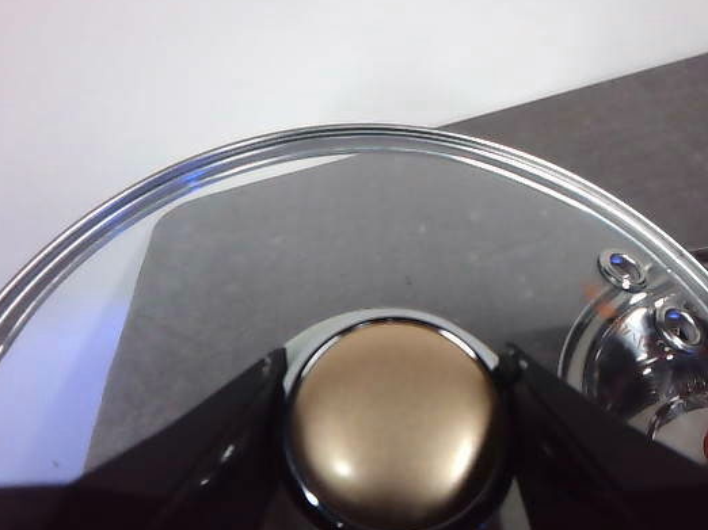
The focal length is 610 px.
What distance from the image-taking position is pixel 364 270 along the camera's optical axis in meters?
0.661

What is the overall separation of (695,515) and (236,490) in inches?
2.56

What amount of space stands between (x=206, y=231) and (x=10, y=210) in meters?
0.274

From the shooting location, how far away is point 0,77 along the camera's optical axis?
2.353 feet

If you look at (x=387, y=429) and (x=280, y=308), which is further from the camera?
(x=280, y=308)

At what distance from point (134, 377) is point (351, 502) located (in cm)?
61.3

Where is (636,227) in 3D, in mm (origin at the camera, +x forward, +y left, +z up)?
(186, -88, 12)

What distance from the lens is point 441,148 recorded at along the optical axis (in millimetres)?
199

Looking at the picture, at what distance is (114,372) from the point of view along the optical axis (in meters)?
0.683

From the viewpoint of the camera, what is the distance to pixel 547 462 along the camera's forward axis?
9.8cm

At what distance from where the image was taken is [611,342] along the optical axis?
374 millimetres

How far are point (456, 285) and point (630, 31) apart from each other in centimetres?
44.9

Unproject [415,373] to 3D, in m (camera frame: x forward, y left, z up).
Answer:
(0.110, -0.011, -0.019)

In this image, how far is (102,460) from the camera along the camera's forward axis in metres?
0.609

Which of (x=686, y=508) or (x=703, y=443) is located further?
(x=703, y=443)

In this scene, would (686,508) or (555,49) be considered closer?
(686,508)

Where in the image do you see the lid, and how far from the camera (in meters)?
(358, 269), 0.665 meters

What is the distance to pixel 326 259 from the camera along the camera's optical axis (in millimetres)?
690
